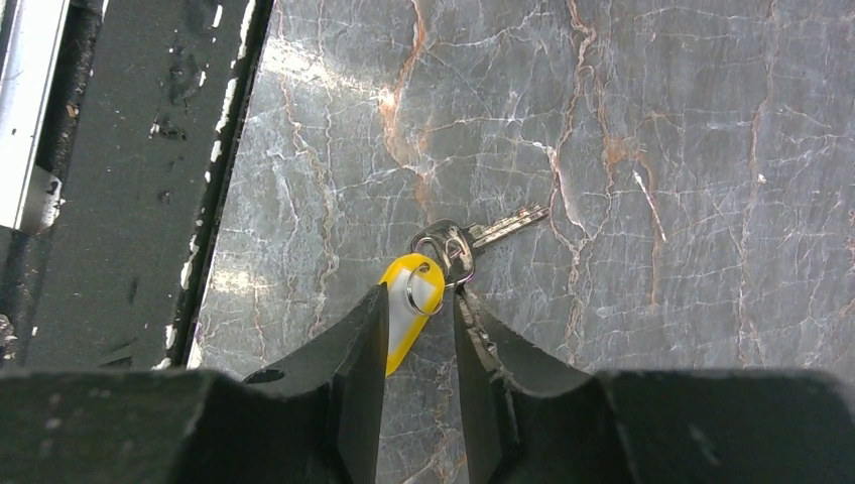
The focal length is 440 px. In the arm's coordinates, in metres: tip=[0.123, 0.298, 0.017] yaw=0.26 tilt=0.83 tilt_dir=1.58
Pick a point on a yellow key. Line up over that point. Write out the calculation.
Yellow key: pixel (406, 308)
Where the gripper would land: (420, 292)
Error right in the image ≈ -0.004 m
Error up in the image ≈ -0.005 m
Image right, in the arm's axes = (cos(yaw), sin(yaw)) = (cos(0.26), sin(0.26)) = (0.966, 0.257)
Image up, in the arm's axes = (-sin(yaw), cos(yaw)) = (-0.257, 0.966)
Move = error right × image right + error up × image up = -0.004 × (0.966, 0.257) + (-0.005) × (-0.257, 0.966) = (-0.003, -0.006) m
Goal = tip + move = (0.123, 0.298) + (-0.003, -0.006) = (0.120, 0.292) m
Distance to move = √((-0.003)² + (-0.006)²) = 0.007 m
Lined up already (within 0.02 m)? 0.007 < 0.02, so yes
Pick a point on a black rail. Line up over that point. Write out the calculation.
Black rail: pixel (131, 202)
Where the gripper would land: (420, 292)
Error right in the image ≈ -0.089 m
Error up in the image ≈ 0.031 m
Image right, in the arm's axes = (cos(yaw), sin(yaw)) = (cos(0.26), sin(0.26)) = (0.966, 0.257)
Image up, in the arm's axes = (-sin(yaw), cos(yaw)) = (-0.257, 0.966)
Move = error right × image right + error up × image up = -0.089 × (0.966, 0.257) + 0.031 × (-0.257, 0.966) = (-0.094, 0.007) m
Goal = tip + move = (0.123, 0.298) + (-0.094, 0.007) = (0.029, 0.305) m
Distance to move = √((-0.094)² + 0.007²) = 0.094 m
Lined up already (within 0.02 m)? 0.094 ≥ 0.02, so no
